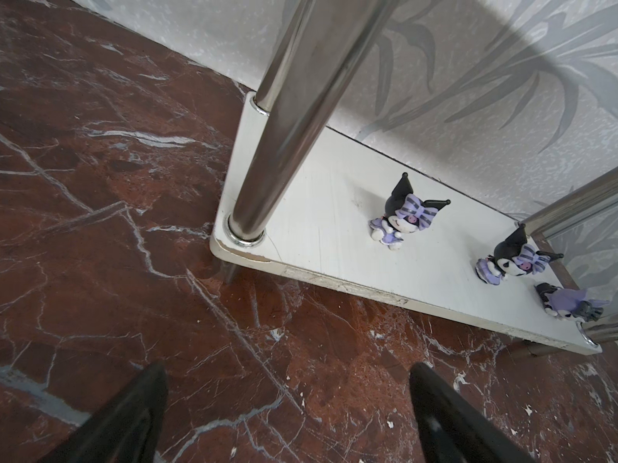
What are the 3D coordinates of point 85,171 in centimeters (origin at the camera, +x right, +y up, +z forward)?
(-19.7, 5.0, 21.4)

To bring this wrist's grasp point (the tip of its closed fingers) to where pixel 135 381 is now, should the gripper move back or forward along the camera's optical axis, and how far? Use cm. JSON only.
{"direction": "back", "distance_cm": 1.7}

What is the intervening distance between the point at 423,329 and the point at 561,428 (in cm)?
21.5

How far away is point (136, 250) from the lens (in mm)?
202

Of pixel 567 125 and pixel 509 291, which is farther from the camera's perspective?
pixel 567 125

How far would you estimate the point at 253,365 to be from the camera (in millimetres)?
202

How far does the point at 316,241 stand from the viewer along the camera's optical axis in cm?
21.4

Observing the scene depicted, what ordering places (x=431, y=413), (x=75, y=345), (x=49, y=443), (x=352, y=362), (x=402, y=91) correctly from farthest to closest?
(x=402, y=91) → (x=352, y=362) → (x=75, y=345) → (x=49, y=443) → (x=431, y=413)

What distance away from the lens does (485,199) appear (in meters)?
0.687

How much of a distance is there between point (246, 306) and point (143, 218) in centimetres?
11.6

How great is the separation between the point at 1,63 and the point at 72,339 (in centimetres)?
26.8

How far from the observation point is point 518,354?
15.04 inches

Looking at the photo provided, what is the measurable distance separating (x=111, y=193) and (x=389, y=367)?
301mm

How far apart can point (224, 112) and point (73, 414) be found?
1.081 feet

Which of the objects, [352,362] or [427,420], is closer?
[427,420]

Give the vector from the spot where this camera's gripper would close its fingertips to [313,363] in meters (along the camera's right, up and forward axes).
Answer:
(0.010, -0.056, 0.133)

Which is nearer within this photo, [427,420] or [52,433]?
[427,420]

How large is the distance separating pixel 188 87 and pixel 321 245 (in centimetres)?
29.1

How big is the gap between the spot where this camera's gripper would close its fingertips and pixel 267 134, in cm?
10.1

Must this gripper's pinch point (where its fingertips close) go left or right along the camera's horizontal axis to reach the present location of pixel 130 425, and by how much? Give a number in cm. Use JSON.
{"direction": "left", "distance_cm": 4.3}

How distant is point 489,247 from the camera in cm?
36.4

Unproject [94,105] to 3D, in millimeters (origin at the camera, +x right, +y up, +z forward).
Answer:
(-224, 123, 254)

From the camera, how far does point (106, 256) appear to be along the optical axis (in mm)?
189

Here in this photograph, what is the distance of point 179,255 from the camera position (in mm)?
217

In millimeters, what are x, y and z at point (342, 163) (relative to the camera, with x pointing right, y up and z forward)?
(37, 72, 299)

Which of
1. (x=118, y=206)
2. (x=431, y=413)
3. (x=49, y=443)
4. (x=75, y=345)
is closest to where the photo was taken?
(x=431, y=413)

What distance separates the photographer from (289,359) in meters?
0.219
